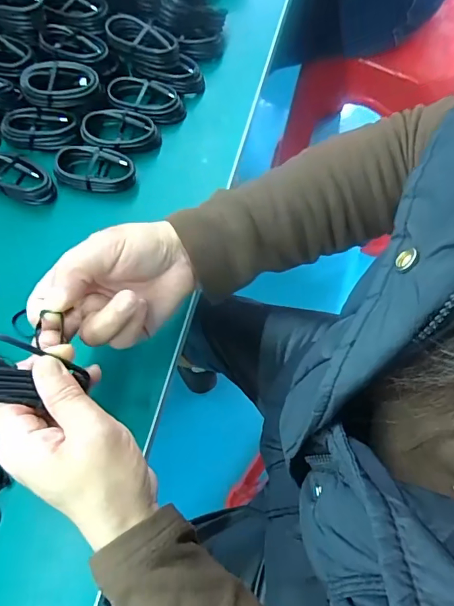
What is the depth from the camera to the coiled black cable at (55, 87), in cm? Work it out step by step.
Edges: (19, 85), (101, 85)
Physical span across the view ≈ 7.6 cm
Span in the image = 101 - 19 = 82 px
Focal length ≈ 450 px
Distance = focal length · physical span / span in the image = 450 · 7.6 / 82 = 41.7 cm
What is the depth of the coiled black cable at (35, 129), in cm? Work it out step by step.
Edges: (0, 126), (79, 135)
Physical span across the view ≈ 7.6 cm
Span in the image = √((79 - 0)² + (135 - 126)²) = 80 px
Distance = focal length · physical span / span in the image = 450 · 7.6 / 80 = 42.8 cm
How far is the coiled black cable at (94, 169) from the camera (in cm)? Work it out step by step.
Edges: (54, 165), (136, 175)
Physical span across the view ≈ 7.6 cm
Span in the image = √((136 - 54)² + (175 - 165)²) = 83 px
Distance = focal length · physical span / span in the image = 450 · 7.6 / 83 = 41.2 cm
